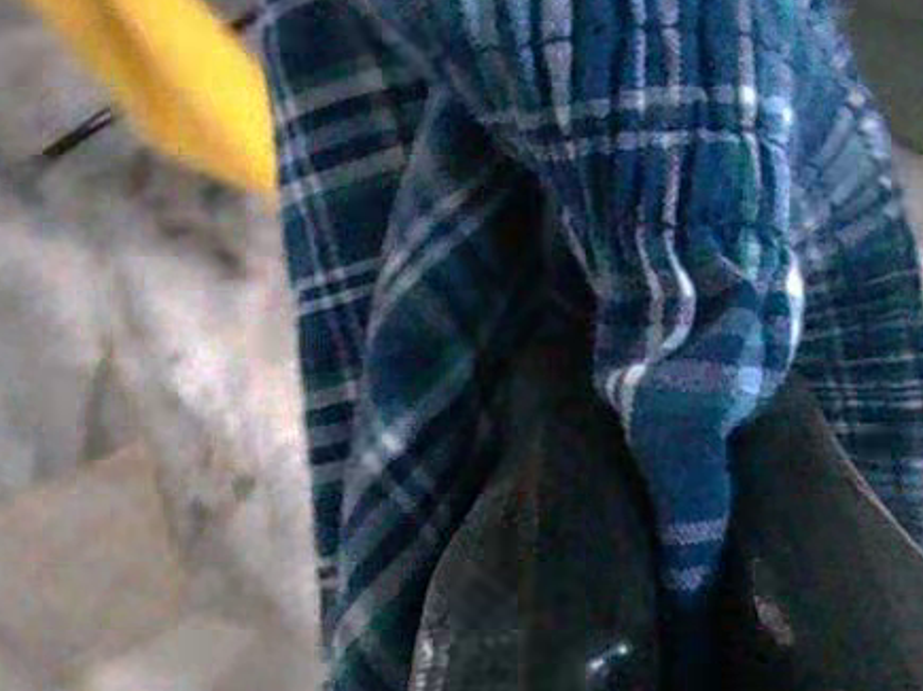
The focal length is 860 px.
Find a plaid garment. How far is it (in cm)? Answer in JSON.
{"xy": [620, 54], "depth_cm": 6.2}
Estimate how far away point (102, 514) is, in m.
0.792
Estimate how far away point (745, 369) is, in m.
0.063
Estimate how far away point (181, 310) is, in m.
0.893
